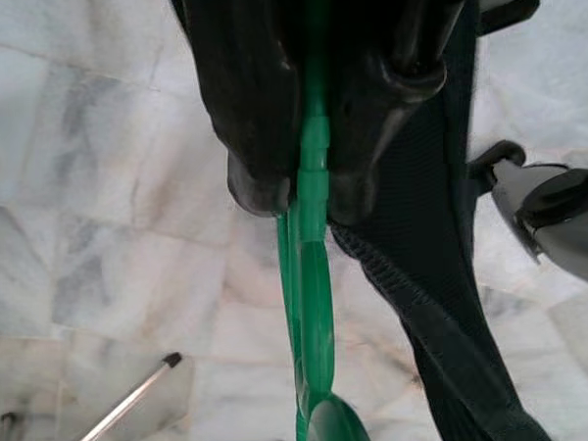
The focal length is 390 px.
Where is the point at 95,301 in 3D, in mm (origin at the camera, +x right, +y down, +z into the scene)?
(-432, 176, 829)

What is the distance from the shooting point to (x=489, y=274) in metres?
0.79

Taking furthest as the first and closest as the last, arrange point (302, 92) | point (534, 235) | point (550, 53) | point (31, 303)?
point (31, 303)
point (550, 53)
point (534, 235)
point (302, 92)

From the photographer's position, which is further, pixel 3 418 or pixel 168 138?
pixel 3 418

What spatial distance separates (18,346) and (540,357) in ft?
3.84

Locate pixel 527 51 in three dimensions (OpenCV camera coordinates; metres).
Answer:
(0.400, -0.289, 0.674)

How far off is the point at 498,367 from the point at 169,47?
0.74 m

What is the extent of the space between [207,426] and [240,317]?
0.30 meters

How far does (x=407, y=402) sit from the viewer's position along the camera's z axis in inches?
34.65

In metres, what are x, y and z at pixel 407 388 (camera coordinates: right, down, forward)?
(0.257, 0.381, 0.871)

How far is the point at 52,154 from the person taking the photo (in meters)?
0.75

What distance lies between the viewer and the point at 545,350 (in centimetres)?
84.5

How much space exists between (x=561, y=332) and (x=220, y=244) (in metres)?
0.75

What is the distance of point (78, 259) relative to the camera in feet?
2.64

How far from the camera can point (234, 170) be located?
0.08 meters

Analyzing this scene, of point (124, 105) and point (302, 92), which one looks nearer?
point (302, 92)

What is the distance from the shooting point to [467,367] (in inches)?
4.86

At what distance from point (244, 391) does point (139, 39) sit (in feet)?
2.49

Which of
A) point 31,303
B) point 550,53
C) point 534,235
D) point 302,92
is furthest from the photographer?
point 31,303

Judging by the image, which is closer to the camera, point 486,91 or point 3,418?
point 486,91

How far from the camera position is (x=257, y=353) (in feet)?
2.80

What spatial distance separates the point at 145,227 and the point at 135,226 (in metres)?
0.02

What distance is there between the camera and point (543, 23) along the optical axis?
66.3 centimetres
